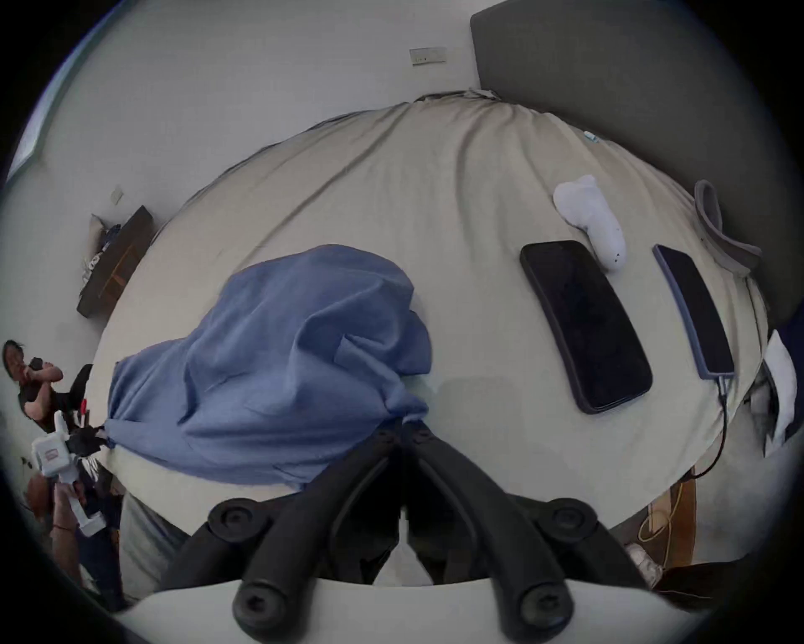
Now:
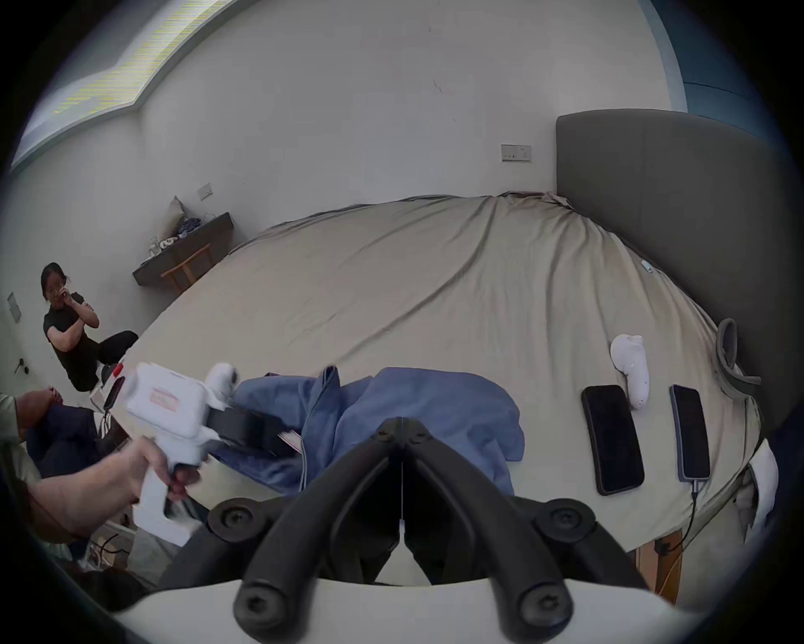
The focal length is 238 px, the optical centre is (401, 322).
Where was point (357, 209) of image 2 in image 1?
[265, 152]
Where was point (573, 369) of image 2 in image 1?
[499, 227]
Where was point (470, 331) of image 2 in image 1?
[353, 216]
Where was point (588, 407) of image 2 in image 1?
[534, 274]
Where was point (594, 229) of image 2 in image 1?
[524, 110]
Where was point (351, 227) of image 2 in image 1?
[253, 169]
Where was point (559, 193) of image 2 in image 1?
[483, 87]
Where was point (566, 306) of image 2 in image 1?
[485, 168]
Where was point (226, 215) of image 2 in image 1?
[142, 209]
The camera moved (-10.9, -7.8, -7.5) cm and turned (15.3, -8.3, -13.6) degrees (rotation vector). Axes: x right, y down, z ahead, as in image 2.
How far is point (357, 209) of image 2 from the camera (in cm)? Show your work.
Match in image 1: (265, 152)
Lens distortion: too large to triangulate
Estimated depth ≈ 128.1 cm
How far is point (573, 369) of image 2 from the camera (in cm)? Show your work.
Match in image 1: (499, 227)
Lens distortion: too large to triangulate
Estimated depth ≈ 29.2 cm
